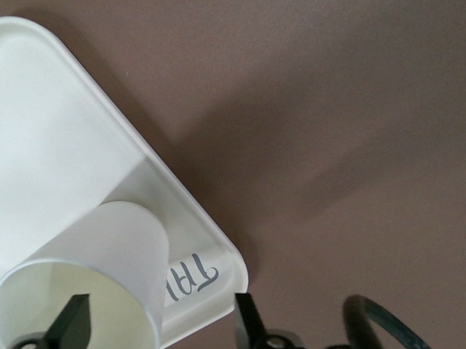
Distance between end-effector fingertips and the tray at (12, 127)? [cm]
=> 14.0
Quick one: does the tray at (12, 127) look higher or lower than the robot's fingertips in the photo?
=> higher
